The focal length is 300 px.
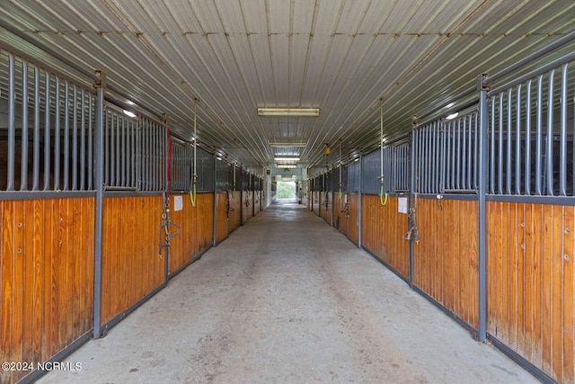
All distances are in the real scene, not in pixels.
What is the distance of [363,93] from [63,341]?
15.7 ft

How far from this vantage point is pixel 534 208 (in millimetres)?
1893

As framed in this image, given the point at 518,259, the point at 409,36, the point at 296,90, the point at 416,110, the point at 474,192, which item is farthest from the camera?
the point at 416,110

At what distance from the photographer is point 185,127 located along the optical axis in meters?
7.41

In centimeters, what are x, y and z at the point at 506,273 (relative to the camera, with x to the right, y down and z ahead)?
(156, 58, 213)

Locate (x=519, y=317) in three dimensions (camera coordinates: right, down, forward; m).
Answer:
(1.56, 0.84, 2.00)

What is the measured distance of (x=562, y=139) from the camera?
1.75m

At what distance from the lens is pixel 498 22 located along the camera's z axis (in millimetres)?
2848

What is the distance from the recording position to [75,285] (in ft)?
7.00

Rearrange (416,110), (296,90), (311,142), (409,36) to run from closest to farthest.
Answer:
(409,36) < (296,90) < (416,110) < (311,142)

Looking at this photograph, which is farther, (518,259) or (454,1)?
(454,1)

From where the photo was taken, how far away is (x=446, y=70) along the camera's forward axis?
13.0 feet

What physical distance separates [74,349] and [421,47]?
4.26 metres

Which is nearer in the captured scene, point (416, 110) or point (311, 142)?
point (416, 110)

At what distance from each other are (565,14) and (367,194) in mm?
3570

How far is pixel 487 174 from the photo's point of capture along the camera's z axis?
7.73ft

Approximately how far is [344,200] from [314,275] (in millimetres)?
3942

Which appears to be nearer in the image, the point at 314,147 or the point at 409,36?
the point at 409,36

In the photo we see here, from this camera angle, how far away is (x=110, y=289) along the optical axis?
251 centimetres

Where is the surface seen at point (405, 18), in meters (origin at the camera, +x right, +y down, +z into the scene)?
(1.11, -1.63, 2.81)

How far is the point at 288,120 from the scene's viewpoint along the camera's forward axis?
6.68 meters

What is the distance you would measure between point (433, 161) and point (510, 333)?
1.70 m

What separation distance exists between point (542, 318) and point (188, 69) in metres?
4.29
